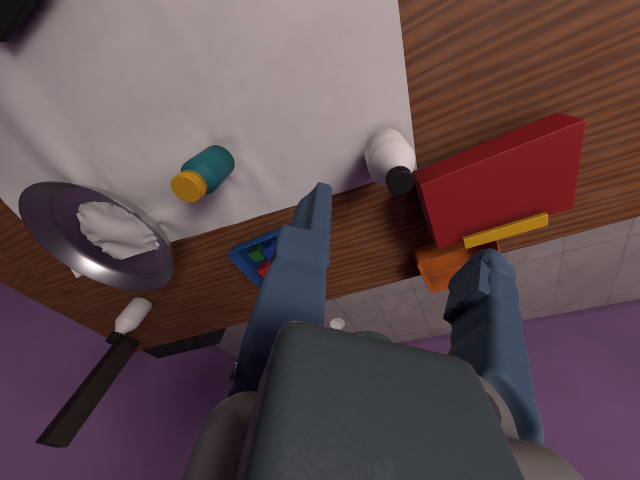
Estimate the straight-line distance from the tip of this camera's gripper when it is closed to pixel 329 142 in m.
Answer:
0.282

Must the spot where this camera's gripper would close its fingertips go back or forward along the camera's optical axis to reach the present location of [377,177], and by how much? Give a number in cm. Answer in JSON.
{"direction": "forward", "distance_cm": 17.8}

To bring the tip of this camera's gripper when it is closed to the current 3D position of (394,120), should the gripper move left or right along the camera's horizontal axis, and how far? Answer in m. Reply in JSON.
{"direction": "right", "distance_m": 0.114}

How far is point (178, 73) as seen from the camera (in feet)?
1.129

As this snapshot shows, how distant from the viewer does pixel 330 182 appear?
43.4 centimetres

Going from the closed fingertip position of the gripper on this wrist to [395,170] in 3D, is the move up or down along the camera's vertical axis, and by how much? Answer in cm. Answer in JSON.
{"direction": "up", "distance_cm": 6.4}

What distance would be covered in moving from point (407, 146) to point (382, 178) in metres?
0.052

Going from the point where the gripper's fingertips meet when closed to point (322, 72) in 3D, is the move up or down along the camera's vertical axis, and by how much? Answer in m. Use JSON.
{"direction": "up", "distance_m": 0.221}

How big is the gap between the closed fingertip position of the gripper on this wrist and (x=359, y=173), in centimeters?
29.5

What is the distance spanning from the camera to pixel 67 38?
327 mm

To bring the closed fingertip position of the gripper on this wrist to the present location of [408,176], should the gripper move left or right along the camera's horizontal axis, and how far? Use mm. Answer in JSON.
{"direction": "right", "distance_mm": 102}

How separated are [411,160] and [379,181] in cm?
4.9

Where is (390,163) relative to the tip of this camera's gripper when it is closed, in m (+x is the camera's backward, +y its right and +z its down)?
(-0.152, 0.088, -0.079)

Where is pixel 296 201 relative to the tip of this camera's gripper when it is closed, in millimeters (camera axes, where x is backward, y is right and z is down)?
(-315, -51, -57)

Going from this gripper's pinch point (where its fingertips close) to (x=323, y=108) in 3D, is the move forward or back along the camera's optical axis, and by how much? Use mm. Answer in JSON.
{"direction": "forward", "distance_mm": 210}

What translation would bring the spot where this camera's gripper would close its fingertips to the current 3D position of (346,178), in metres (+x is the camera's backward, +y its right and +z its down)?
(-0.276, 0.045, -0.093)

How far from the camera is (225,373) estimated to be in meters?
2.458

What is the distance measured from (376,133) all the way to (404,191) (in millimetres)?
132

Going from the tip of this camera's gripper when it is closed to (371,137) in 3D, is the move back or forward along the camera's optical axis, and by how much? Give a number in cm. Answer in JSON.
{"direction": "forward", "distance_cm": 21.8}

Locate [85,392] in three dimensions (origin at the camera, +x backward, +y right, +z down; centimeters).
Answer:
(-72.1, -73.4, 47.7)
